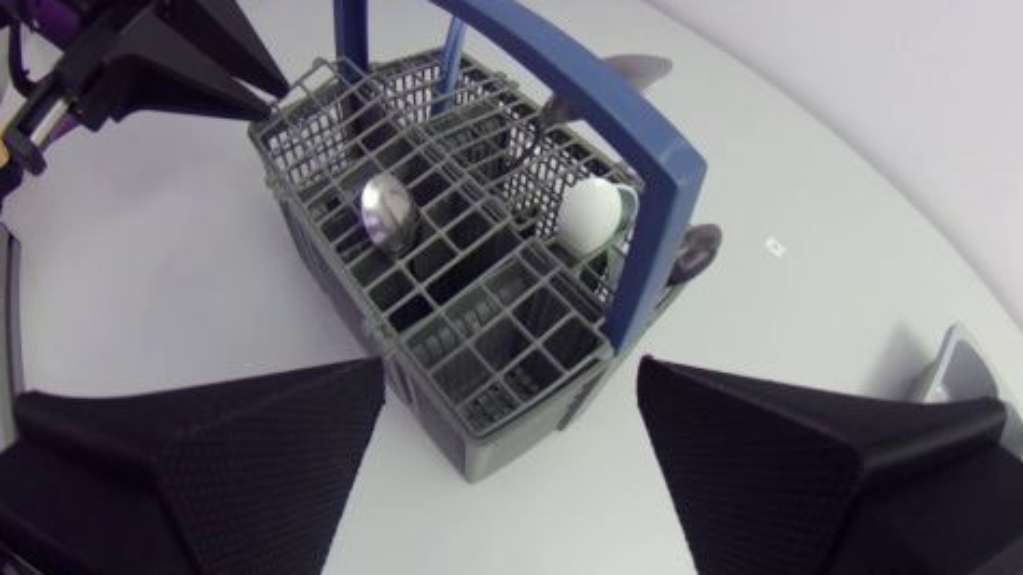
Question: Sanity check: how long is the metal spoon near column 386, row 207 really? [m] Digits only.
Answer: 0.033

Question: Would you say the metal spoon near column 386, row 207 is wider than 0.01 m? True or false?
Answer: True

Question: Can you estimate how far the white spoon near column 591, row 214 is from the metal spoon near column 386, row 207? [m] Digits only.
Answer: 0.084

Question: Depth of the white spoon near column 591, row 214 from the viewer? [m] Digits only.
Answer: 0.203

Question: Which one is farther, camera-wise: the blue handle near column 558, row 63 or the metal spoon near column 386, row 207?
Answer: metal spoon

